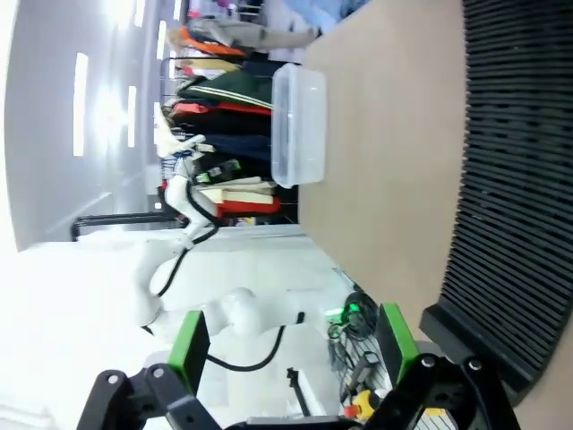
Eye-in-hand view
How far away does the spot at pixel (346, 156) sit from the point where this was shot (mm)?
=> Roughly 721 millimetres from the viewpoint.
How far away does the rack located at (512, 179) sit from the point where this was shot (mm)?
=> Roughly 263 millimetres from the viewpoint.
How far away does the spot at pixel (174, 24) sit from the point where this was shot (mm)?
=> Roughly 6232 millimetres from the viewpoint.
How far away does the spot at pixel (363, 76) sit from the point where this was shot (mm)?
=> Roughly 605 millimetres from the viewpoint.
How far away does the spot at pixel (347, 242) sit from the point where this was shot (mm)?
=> Roughly 730 millimetres from the viewpoint.
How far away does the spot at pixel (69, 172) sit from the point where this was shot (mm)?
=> Roughly 2662 millimetres from the viewpoint.
